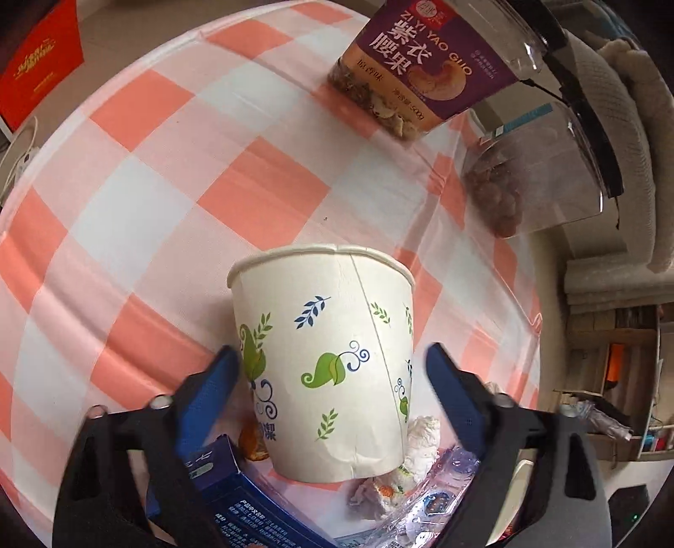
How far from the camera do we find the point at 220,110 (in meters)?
0.128

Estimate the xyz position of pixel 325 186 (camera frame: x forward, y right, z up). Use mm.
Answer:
(153, -4, 57)

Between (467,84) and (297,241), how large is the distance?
5.92 inches

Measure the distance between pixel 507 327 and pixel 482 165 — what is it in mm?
170

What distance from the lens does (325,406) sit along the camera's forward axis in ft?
0.243

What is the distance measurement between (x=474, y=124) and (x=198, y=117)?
313 mm

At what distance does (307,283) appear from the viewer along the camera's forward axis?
87 mm

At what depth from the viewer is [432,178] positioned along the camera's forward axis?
0.637ft

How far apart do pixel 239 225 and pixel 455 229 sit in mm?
169

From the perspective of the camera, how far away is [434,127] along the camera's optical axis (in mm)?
164

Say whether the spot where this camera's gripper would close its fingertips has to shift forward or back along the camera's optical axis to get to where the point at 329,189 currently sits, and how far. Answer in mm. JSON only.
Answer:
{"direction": "forward", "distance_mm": 23}

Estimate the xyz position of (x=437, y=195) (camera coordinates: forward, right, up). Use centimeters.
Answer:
(19.4, 8.7, 6.9)

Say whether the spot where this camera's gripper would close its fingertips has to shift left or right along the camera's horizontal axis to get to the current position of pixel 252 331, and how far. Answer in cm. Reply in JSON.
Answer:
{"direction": "left", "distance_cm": 2.8}

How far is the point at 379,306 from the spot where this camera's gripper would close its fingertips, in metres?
0.050

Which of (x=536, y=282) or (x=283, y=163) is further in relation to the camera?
(x=536, y=282)

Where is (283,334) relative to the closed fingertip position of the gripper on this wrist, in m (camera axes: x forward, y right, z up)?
(-0.049, -0.015, 0.017)

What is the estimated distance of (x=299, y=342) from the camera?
80 millimetres

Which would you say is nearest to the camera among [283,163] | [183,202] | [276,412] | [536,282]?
[276,412]

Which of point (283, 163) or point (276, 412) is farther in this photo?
point (283, 163)

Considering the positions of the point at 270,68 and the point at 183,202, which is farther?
the point at 270,68

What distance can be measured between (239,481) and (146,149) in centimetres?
17.4

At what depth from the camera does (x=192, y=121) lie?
12.0cm

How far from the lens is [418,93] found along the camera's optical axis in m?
0.140

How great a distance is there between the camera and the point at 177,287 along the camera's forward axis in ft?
0.368

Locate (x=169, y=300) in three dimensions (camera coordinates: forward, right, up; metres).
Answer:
(0.110, -0.079, -0.010)

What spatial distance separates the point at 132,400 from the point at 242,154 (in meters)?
0.149

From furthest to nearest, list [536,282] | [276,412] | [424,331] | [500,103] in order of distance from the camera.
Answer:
[500,103]
[536,282]
[424,331]
[276,412]
